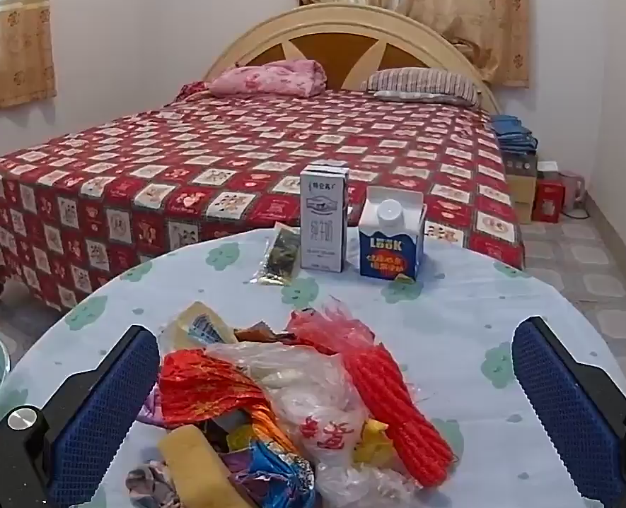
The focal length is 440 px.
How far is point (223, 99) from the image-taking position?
7.551 ft

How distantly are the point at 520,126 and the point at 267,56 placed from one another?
1651 mm

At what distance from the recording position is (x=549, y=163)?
2.247 m

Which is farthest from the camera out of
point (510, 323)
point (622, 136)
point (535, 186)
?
point (535, 186)

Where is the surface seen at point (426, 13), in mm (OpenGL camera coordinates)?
(679, 1428, -2258)

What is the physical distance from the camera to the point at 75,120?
2.443m

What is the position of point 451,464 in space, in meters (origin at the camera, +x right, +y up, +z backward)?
(0.101, -0.161, -0.289)

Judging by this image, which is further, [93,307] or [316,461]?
[93,307]

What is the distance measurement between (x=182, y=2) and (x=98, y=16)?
25.53 inches

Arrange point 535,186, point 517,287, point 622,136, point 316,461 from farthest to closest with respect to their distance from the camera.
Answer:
point 535,186
point 622,136
point 517,287
point 316,461

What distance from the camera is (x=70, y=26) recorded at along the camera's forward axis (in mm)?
2164

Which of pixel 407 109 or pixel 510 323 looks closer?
pixel 510 323

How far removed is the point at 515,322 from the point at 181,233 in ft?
2.122

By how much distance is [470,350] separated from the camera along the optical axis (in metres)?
0.408

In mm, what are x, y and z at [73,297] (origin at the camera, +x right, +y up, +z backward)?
(-690, -141, -1128)

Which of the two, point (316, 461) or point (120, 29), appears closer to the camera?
point (316, 461)

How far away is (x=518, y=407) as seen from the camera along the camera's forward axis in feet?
1.077

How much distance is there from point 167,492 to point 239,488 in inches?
2.89

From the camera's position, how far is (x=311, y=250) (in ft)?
1.845

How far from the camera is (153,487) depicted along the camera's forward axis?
257mm

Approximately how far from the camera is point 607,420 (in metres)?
0.065

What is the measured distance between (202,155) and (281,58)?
182.9 centimetres

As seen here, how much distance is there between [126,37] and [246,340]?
307.2 centimetres
